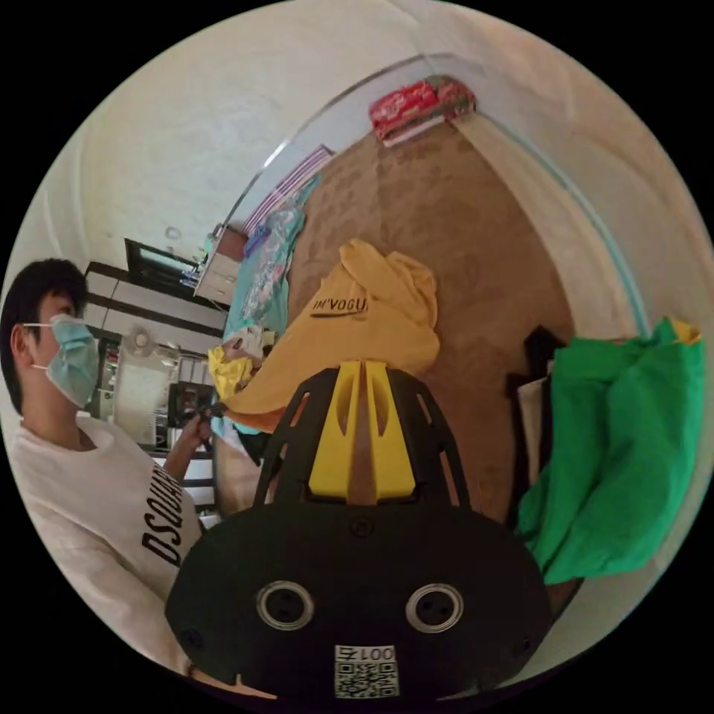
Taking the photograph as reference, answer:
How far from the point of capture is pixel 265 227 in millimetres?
1604

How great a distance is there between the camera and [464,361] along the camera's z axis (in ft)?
1.340

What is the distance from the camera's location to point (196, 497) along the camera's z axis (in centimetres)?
263.1

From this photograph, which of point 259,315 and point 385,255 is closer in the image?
point 385,255

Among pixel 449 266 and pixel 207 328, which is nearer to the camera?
pixel 449 266

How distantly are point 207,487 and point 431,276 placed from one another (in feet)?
14.757

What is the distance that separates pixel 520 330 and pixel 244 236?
2.692 metres

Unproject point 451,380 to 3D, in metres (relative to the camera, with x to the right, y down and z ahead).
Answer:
(0.197, 0.037, 0.420)

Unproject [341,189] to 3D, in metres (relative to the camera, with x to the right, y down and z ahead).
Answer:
(-0.098, -0.960, 0.931)

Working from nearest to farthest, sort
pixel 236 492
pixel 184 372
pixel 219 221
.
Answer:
pixel 219 221 → pixel 236 492 → pixel 184 372

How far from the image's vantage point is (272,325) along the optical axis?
1.019 metres

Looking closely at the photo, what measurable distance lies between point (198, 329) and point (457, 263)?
4.319 m

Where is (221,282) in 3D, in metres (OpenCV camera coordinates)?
(-1.768, -1.027, 2.257)

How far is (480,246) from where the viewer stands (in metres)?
0.417

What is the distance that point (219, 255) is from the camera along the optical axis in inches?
69.86

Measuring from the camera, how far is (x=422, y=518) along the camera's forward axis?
46 millimetres

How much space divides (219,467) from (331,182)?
4135mm

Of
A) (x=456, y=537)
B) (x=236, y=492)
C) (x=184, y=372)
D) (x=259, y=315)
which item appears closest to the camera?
(x=456, y=537)

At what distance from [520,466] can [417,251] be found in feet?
1.897

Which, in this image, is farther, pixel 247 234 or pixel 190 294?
pixel 190 294

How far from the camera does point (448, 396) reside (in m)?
0.417

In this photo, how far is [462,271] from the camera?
1.443 ft

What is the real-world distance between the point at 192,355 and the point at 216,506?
2.813 meters
